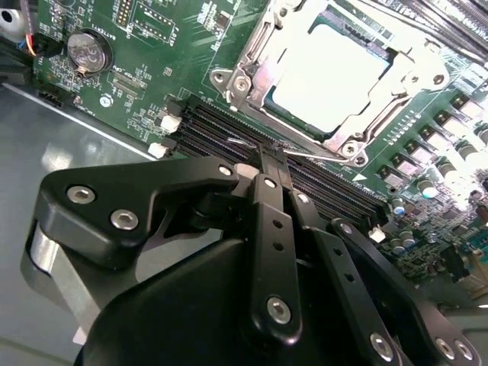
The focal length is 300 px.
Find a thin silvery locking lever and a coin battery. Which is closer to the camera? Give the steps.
Thin silvery locking lever: at (323, 158), depth ≈ 17.9 cm
Coin battery: at (90, 49), depth ≈ 15.5 cm
Comparison: 15.5 < 17.9
Closer to the camera: coin battery
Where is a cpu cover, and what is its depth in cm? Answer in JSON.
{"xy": [256, 57], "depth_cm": 14.6}
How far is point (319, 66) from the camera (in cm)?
14.3
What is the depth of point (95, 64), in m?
0.16
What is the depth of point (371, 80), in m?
0.14
